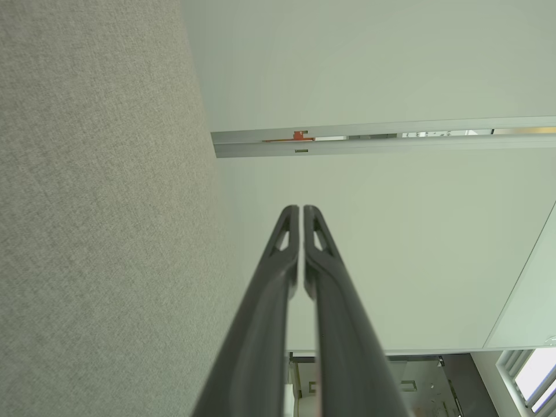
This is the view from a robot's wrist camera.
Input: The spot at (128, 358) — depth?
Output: about 223 mm
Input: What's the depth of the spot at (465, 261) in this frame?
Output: about 911 mm
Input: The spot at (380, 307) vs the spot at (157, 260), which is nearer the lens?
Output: the spot at (157, 260)
